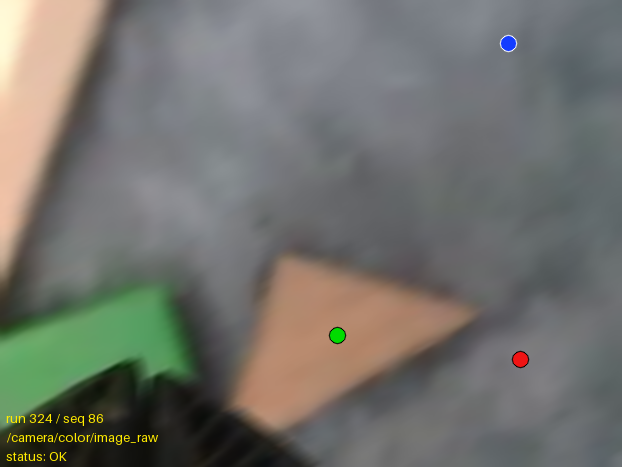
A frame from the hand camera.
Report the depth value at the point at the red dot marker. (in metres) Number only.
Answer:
0.164
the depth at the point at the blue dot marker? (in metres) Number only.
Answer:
0.150
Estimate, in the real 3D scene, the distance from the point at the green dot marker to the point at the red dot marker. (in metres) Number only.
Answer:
0.036
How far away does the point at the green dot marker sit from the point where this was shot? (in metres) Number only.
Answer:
0.149
